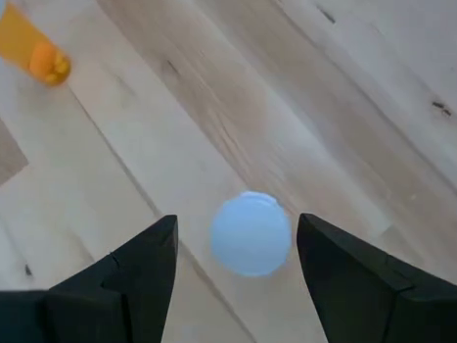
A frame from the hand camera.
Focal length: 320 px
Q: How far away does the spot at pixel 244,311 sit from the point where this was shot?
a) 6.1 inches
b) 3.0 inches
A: a
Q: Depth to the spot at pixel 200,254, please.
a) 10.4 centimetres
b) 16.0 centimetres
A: b
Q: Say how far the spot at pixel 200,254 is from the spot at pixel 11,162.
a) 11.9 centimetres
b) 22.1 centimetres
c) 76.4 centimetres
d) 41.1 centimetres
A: a
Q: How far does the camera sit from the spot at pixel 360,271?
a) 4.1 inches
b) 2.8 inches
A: b
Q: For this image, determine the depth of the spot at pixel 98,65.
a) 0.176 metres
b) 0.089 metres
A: a
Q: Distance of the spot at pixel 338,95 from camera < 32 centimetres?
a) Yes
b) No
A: a
